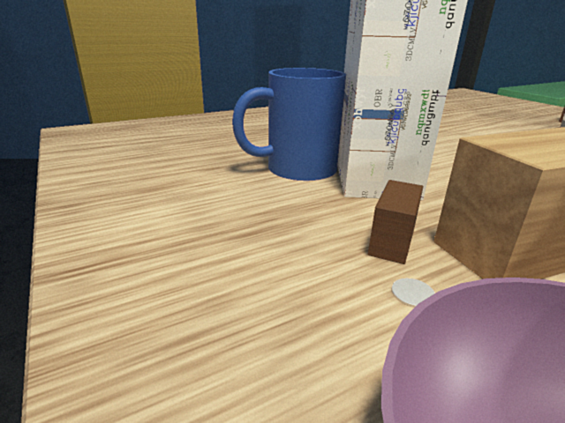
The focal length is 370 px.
> Point 415,382 — depth?
A) 19.5 centimetres
B) 13.1 centimetres
B) 13.1 centimetres
> What's the depth to the block at 395,221?
A) 10.4 centimetres
B) 22.1 centimetres
B) 22.1 centimetres
> Quick one: depth of the mug at 297,122?
A) 32.2 centimetres
B) 57.2 centimetres
C) 10.2 centimetres
D) 18.1 centimetres
A) 32.2 centimetres
> Find the real distance, not the image one, between the mug at 297,122 and the coin at 410,291.
A) 38.2 centimetres
B) 17.8 centimetres
C) 8.3 centimetres
B) 17.8 centimetres
> Tell which is farther away: point 147,378 or the coin at 410,291.
A) the coin at 410,291
B) point 147,378
A) the coin at 410,291
> What distance separates point 347,6 from the camera?
A) 230.2 centimetres
B) 106.6 centimetres
A) 230.2 centimetres
> what is distance of point 517,183 to the camera
A) 9.3 centimetres
B) 13.3 centimetres
C) 18.9 centimetres
D) 27.0 centimetres
C) 18.9 centimetres
